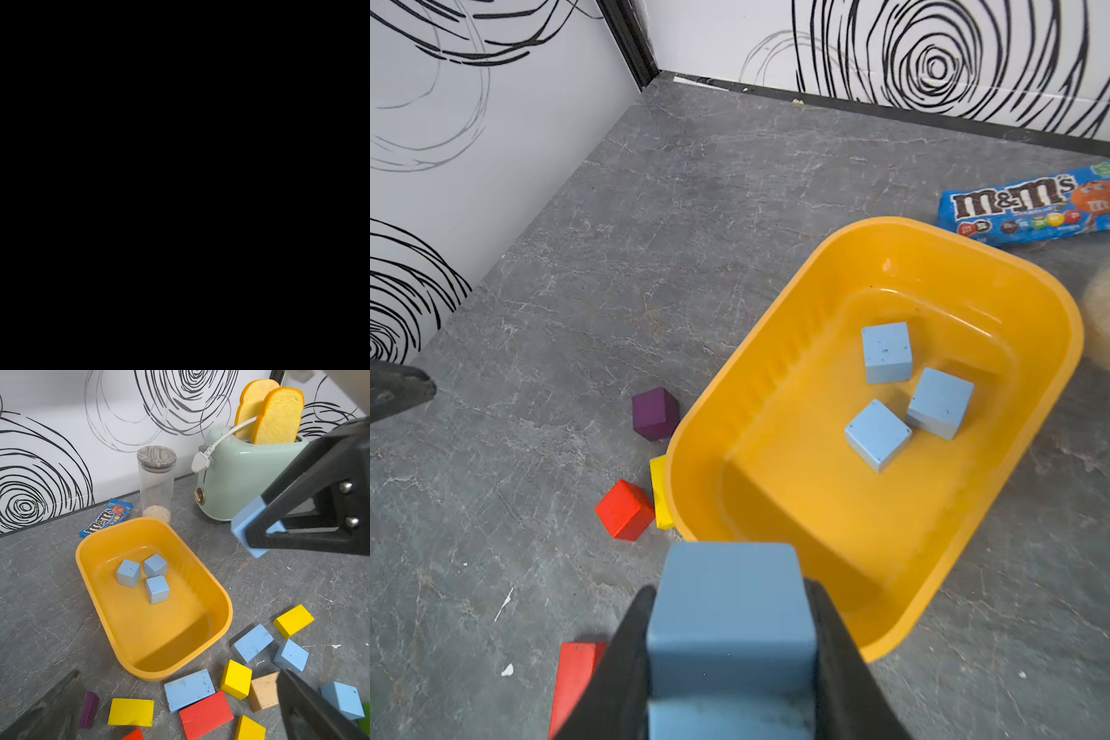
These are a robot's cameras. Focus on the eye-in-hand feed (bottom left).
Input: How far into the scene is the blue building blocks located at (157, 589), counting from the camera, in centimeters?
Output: Its depth is about 32.7 cm.
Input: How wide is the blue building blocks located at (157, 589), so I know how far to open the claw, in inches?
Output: Probably around 1.4 in.
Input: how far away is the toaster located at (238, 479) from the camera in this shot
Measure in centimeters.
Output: Its depth is about 41.3 cm.
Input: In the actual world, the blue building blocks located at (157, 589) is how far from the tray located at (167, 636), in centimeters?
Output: Around 6.8 cm, point to point.
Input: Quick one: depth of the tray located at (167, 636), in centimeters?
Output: It's 31.2 cm away.
